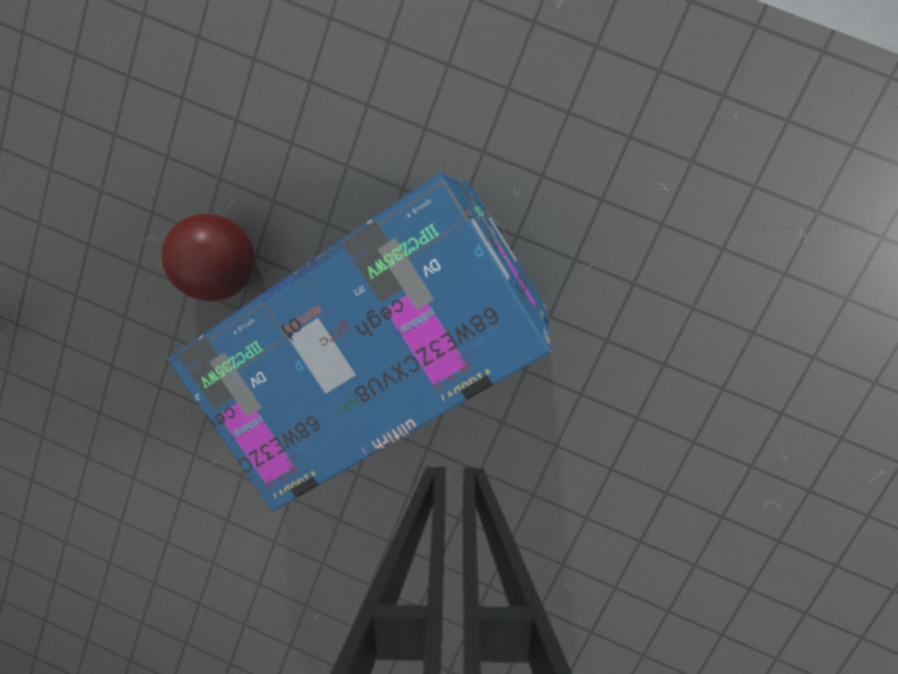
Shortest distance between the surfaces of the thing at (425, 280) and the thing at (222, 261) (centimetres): 1.8
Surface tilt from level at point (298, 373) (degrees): 0
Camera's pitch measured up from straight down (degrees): 14
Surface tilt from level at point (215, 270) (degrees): 37
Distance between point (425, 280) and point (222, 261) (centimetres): 12.3
